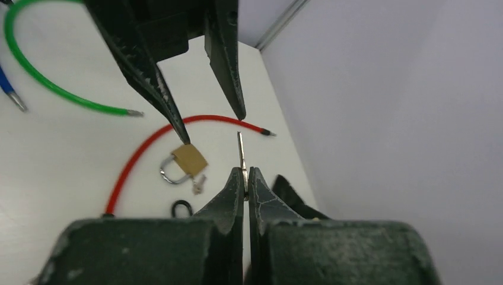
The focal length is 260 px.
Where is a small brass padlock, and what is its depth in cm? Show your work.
Pixel: (185, 155)
Edges: (171, 154), (192, 177)
Size in the image = √((192 - 171)² + (177 - 154)²) = 31 px
Real size ≈ 6.3 cm
Depth = focal length × real size / size in the image = 260 × 6.3 / 31 = 52.8 cm
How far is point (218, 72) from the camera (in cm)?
21.6
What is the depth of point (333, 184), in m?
0.75
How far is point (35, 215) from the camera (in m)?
0.34
